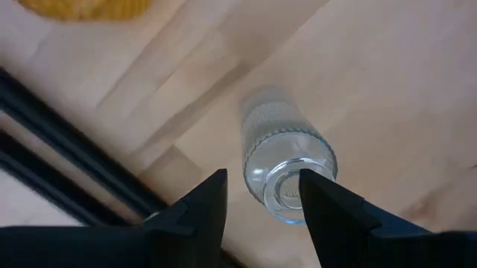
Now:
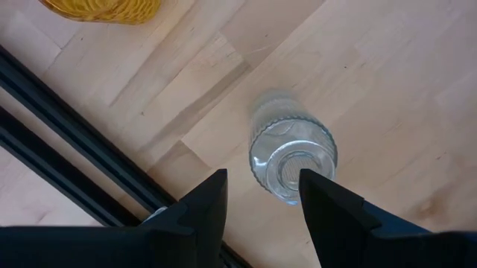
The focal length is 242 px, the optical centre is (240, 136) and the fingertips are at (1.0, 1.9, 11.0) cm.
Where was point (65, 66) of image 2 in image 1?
[44, 64]
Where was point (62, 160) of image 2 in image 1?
[45, 165]
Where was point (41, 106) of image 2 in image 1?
[18, 108]
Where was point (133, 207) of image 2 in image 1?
[124, 212]
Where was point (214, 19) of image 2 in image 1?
[208, 18]
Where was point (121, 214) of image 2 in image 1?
[111, 219]
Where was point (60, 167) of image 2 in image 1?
[43, 172]
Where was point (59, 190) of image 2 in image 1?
[41, 195]
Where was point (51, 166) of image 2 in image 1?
[33, 172]
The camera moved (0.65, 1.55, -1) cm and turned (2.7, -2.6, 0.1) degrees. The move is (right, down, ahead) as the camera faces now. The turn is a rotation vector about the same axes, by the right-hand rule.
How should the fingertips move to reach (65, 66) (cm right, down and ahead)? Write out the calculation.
Same point in image 1: (44, 64)
Lens distortion: small
With the camera's turn undone = (44, 64) rotated by (-2.7, 2.6, -0.1) degrees = (64, 79)
Parallax in y = 79 - 66 = 13 px
Pixels from centre = 79 - 136 = -57 px
Depth = (focal length * move down - pixels from centre * move ahead) / parallax = (242 * 1.55 - (-57) * (-1)) / 13 = (375.1 - 57) / 13 = 318.1 / 13 = 24.5 cm
Right of the camera ~ -18.0 cm
Down from the camera ~ -7.2 cm
From the fingertips = (right, down, depth) - fingertips = (-18.0, -7.2, 24.5) - (1.0, 1.9, 11.0) = (-19.0, -9.1, 13.5) cm
Between the fingers? no
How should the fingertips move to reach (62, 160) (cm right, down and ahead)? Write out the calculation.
Same point in image 1: (45, 165)
Lens distortion: small
With the camera's turn undone = (45, 165) rotated by (-2.7, 2.6, -0.1) degrees = (61, 176)
Parallax in y = 176 - 160 = 16 px
Pixels from centre = 176 - 136 = 40 px
Depth = (focal length * move down - pixels from centre * move ahead) / parallax = (242 * 1.55 - 40 * (-1)) / 16 = (375.1 - (-40)) / 16 = 415.1 / 16 = 25.9 cm
Right of the camera ~ -19.4 cm
Down from the camera ~ 2.6 cm
From the fingertips = (right, down, depth) - fingertips = (-19.4, 2.6, 25.9) - (1.0, 1.9, 11.0) = (-20.4, 0.7, 14.9) cm
Between the fingers? no
